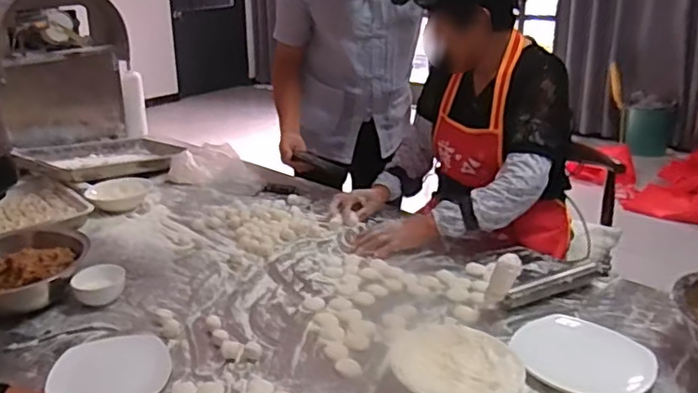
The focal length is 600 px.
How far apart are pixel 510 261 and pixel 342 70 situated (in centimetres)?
80.6

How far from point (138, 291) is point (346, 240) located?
0.439 meters

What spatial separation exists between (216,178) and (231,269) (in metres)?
0.469

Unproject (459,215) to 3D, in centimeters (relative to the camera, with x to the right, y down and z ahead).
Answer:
(21.6, 3.7, 123.5)

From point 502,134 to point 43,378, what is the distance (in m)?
0.982

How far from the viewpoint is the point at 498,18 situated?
51.46 inches

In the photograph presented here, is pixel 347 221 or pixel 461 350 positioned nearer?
pixel 461 350

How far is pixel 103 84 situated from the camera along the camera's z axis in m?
1.804

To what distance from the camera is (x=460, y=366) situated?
2.840 ft

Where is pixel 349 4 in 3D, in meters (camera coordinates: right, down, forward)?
(0.000, -0.493, 1.532)

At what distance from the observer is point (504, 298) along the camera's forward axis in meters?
1.053

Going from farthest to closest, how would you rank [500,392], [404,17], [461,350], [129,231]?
1. [404,17]
2. [129,231]
3. [461,350]
4. [500,392]

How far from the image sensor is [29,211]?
1354 millimetres

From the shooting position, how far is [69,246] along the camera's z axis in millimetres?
1131

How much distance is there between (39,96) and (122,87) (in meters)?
0.268

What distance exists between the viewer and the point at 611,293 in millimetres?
1111

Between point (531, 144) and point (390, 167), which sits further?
point (390, 167)

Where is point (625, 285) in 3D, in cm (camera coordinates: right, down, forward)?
(47.9, 15.4, 113.7)

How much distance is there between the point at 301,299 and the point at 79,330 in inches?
15.29

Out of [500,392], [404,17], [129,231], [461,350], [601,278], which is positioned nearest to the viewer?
[500,392]

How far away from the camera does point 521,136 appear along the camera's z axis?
1237 millimetres

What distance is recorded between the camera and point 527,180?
121.9 cm

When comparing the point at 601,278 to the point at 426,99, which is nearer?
the point at 601,278
